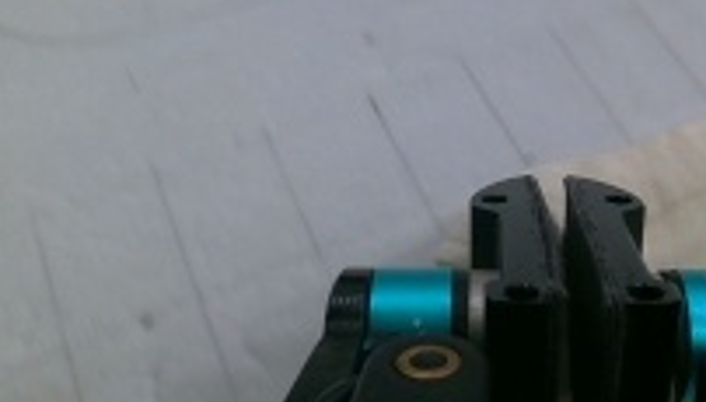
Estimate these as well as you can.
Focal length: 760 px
Estimate depth: pixel (361,263). Give it in centimetres. Roughly is fine. 12
How far into the scene is pixel (655,89), counting from the camera in centimetres? Roughly is fine. 14
the depth at pixel (78,396) in centimetres? Roughly is fine. 12
Where along the depth axis is pixel (15,354), counting from the camera in centimetres? Roughly is fine. 12
How far away from the viewer does pixel (627,19) sit in centimetres? Roughly is fine. 15
Is pixel (417,152) nearer than 6.2 centimeters to the camera or not? Yes or no? No
Say the depth of pixel (421,162). Give it in centimetres. Roughly is fine. 13
